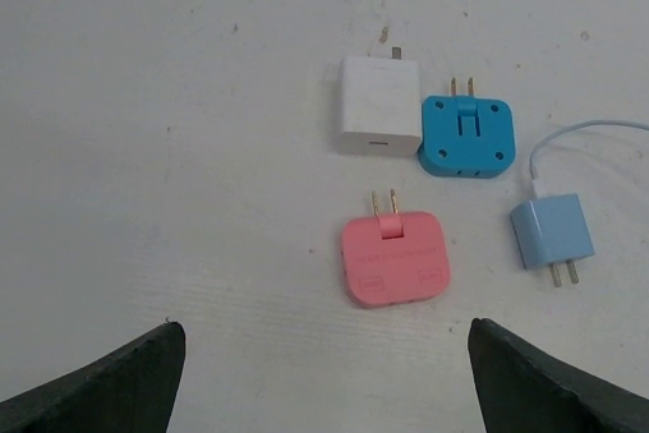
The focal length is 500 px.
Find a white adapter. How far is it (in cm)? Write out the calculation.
Pixel: (380, 118)
Edges: (380, 58), (380, 153)
Size in the image = 153 - 58 = 95 px
Real size ≈ 6.2 cm
Distance from the camera = focal length × real size / size in the image = 500 × 6.2 / 95 = 32.6 cm
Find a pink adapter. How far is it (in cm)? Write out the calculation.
Pixel: (394, 252)
Edges: (342, 255), (443, 238)
Size in the image = √((443 - 342)² + (255 - 238)²) = 102 px
Real size ≈ 6.5 cm
Distance from the camera = focal length × real size / size in the image = 500 × 6.5 / 102 = 31.9 cm
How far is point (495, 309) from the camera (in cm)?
32.4
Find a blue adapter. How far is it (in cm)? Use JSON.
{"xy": [468, 130], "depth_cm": 33.7}
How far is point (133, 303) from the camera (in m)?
0.296
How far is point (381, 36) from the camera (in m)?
0.366
